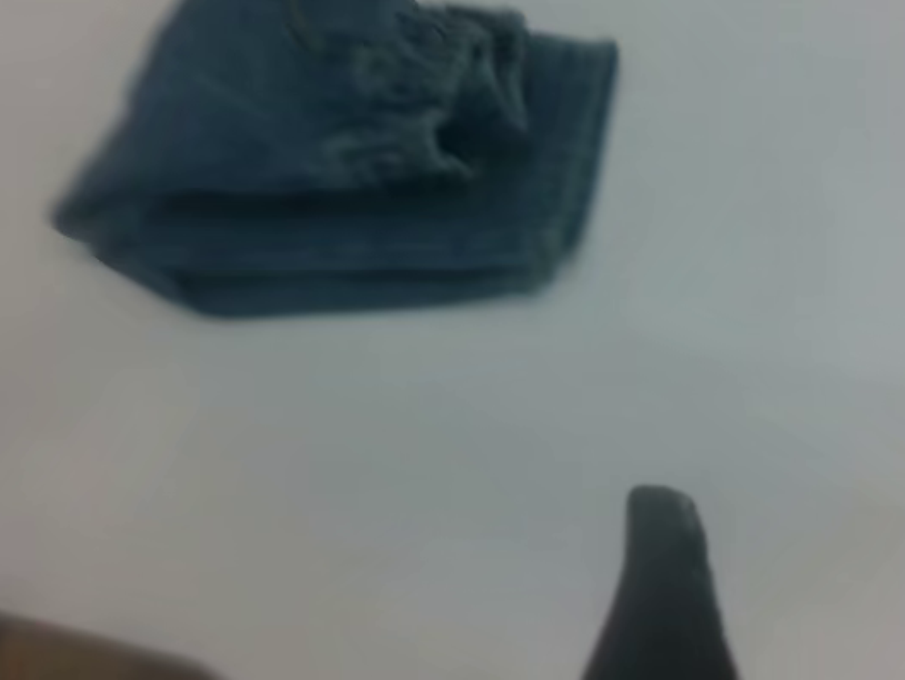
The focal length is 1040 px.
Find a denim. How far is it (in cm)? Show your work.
Location: (332, 142)
Edge pixels: (138, 76), (578, 241)
Size in pixels = sqrt((578 - 138)**2 + (241 - 76)**2) = 470 px
Real size ~ 27.4 cm
Distance from the camera = focal length * real size / size in pixels = 1040 * 27.4 / 470 = 60.6 cm
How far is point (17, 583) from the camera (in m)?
0.486
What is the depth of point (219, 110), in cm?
58.1
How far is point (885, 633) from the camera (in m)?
0.464
